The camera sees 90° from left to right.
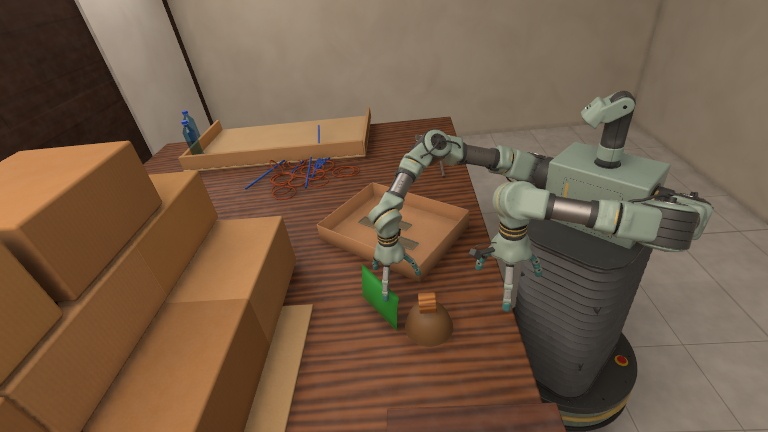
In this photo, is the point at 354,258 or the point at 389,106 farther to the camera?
the point at 389,106

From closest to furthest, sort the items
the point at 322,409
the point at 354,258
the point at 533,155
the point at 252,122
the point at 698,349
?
the point at 322,409 → the point at 533,155 → the point at 354,258 → the point at 698,349 → the point at 252,122

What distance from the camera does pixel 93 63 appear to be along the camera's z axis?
2477 millimetres

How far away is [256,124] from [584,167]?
3553 mm

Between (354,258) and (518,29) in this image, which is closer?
(354,258)

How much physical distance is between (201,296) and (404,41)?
3.107 m

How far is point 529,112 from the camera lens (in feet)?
12.680

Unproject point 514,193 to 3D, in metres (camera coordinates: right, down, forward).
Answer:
(0.264, -0.046, 0.780)

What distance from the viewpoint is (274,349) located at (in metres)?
1.178

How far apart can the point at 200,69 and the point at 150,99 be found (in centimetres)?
88.6

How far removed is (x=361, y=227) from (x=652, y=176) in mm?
1036

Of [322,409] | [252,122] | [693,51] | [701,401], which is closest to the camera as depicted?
[322,409]

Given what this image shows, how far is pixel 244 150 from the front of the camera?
7.278ft

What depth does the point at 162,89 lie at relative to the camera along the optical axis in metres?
3.121

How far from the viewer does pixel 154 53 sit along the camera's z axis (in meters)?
3.055

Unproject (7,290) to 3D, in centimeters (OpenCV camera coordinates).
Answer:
(-66.3, 13.1, 67.7)

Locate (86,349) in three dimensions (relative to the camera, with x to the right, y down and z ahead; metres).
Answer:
(-0.629, 0.282, 0.813)

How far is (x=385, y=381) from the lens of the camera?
1.066 metres

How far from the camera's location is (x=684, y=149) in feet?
10.355

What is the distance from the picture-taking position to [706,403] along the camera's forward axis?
162.6cm

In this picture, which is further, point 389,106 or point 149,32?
point 389,106

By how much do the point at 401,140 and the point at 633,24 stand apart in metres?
2.637

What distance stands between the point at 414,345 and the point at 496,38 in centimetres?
319.7
